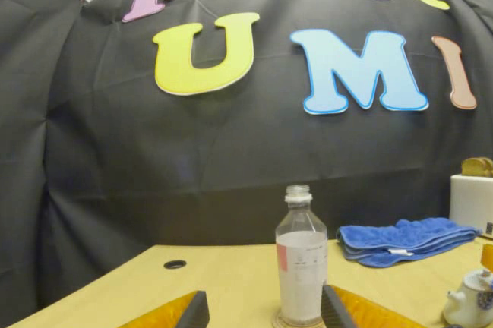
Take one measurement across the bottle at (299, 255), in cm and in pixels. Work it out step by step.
Physical span: about 5.9 cm
Edges: (277, 255), (327, 255)
Apparent span = 327 - 277 = 50 px
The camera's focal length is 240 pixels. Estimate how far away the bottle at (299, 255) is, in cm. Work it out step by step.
Distance from the camera = focal length * physical span / apparent span = 240 * 5.9 / 50 = 28.3 cm
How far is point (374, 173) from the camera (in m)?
0.565
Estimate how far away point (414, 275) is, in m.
0.349
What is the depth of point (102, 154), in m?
0.633
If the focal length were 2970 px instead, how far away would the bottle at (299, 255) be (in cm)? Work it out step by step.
Distance from the camera = focal length * physical span / apparent span = 2970 * 5.9 / 50 = 350.5 cm
